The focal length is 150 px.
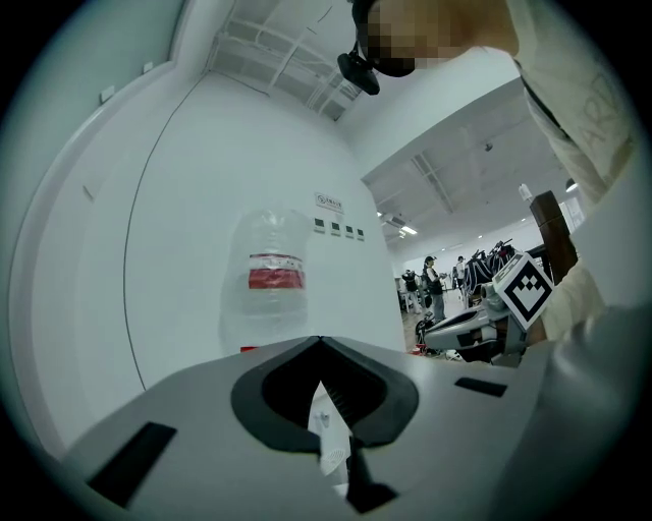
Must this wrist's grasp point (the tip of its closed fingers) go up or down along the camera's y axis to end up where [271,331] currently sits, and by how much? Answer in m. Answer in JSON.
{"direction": "down", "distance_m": 0.144}

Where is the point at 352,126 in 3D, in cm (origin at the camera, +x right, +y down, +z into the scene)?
(40.8, -191.8, 178.0)

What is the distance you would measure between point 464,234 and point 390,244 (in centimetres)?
301.8

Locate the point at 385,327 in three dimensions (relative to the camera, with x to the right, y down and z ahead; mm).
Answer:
(479, 534, 1103)

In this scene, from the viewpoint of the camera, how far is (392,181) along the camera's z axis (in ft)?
11.47

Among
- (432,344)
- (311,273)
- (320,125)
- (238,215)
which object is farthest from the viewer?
(320,125)

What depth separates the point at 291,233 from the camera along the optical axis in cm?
50.0

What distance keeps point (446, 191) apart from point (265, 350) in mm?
5968

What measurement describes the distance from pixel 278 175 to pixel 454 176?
5041 millimetres

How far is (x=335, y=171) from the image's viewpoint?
1314 millimetres

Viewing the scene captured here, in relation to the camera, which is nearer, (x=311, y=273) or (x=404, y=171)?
(x=311, y=273)

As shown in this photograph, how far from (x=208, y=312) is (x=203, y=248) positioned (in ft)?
0.83

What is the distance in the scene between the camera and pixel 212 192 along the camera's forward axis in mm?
594

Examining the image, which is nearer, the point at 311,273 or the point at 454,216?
the point at 311,273

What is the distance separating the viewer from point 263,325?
0.38 metres

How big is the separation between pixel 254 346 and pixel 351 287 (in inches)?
28.43

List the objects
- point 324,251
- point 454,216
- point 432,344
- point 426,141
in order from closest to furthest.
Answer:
point 432,344
point 324,251
point 426,141
point 454,216

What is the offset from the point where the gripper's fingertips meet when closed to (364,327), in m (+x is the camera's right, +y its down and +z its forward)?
(0.255, 0.398, 0.843)

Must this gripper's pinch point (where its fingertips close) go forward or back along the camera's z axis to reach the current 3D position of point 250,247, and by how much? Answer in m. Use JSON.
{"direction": "forward", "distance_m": 0.321}

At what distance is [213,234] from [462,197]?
22.438ft

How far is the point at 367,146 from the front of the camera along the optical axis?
61.15 inches

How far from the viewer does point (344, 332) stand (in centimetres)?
84.4

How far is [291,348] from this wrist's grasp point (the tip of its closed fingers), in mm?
37

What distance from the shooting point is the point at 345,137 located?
6.009 ft

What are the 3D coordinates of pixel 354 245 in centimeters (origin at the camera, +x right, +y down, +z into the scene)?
(22.0, -10.3, 113.2)

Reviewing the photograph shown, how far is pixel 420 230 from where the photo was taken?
19.033ft

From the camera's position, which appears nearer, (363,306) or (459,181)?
(363,306)
